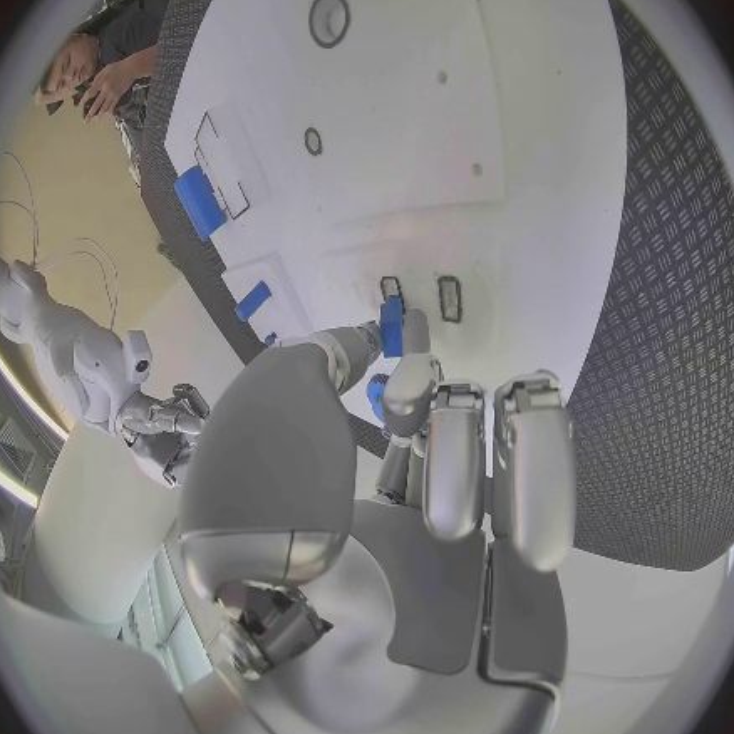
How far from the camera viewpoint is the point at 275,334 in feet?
0.910

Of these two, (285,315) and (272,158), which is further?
(285,315)

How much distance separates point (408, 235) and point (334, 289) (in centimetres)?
7.7

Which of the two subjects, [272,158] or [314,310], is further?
[314,310]

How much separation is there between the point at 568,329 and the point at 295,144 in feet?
0.535

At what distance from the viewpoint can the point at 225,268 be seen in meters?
0.289

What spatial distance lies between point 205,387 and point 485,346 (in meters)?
1.593

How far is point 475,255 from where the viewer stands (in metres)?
0.094

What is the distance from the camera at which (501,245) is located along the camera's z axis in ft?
0.277

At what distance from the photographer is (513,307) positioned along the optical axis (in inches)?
3.88

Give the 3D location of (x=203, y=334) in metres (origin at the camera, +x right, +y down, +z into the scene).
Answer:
(-1.028, -0.170, 1.225)

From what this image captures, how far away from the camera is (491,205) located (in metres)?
0.076

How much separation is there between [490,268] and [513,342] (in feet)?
0.126

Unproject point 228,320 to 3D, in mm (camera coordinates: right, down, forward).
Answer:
(-301, -82, 443)

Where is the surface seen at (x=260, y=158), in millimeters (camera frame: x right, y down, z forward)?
(-73, -117, 125)

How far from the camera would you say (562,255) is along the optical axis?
7.0 centimetres

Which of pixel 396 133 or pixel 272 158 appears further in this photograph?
pixel 272 158

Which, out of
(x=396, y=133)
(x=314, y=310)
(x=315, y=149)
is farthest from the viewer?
(x=314, y=310)

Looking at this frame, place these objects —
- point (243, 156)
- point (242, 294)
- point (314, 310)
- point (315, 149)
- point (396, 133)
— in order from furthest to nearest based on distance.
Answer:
point (242, 294) → point (314, 310) → point (243, 156) → point (315, 149) → point (396, 133)

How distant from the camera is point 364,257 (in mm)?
133

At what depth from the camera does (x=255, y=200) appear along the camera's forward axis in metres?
0.137

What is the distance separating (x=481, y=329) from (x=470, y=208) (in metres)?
0.054

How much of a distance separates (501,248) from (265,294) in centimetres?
20.2
